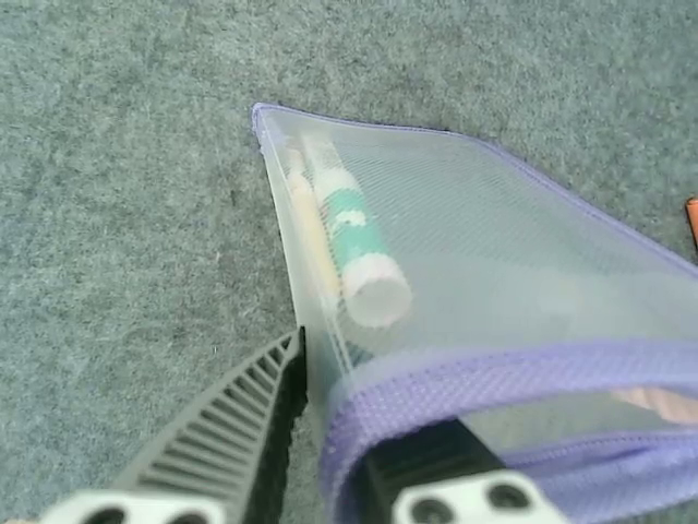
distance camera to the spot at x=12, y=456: 23.0 cm.
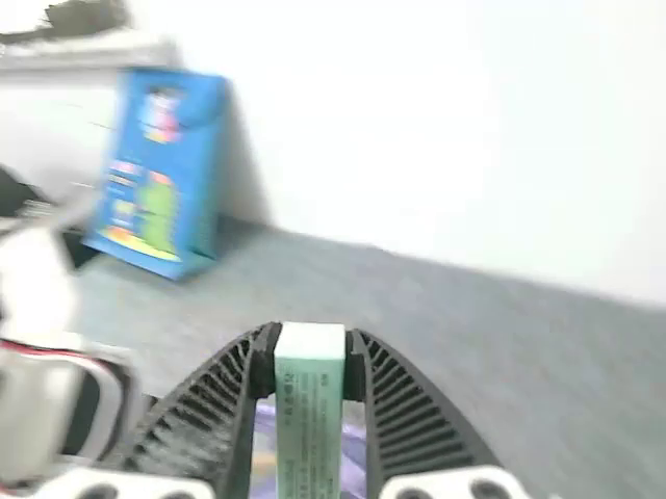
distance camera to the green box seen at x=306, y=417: 12.0 cm.
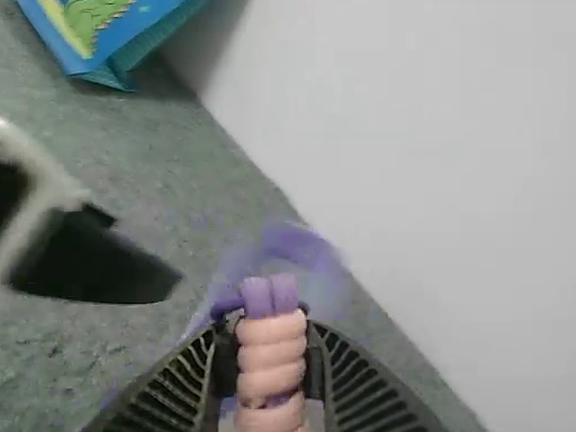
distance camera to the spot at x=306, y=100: 56.9 cm.
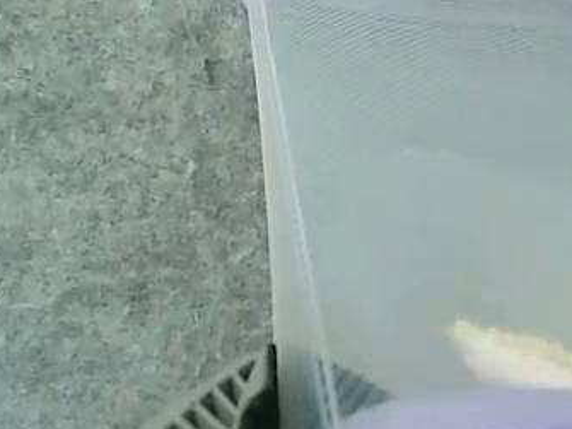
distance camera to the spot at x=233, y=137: 26.0 cm.
